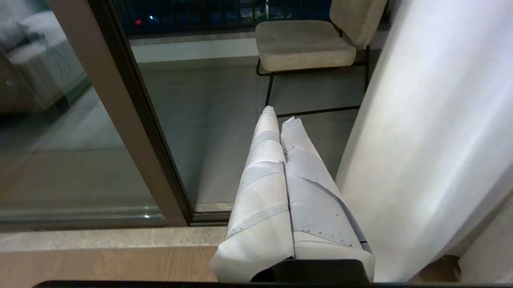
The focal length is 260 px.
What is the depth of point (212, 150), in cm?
150.0
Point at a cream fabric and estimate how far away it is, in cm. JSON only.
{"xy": [301, 44], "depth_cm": 152.0}
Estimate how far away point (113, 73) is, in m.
0.628
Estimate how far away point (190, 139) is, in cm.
157.7
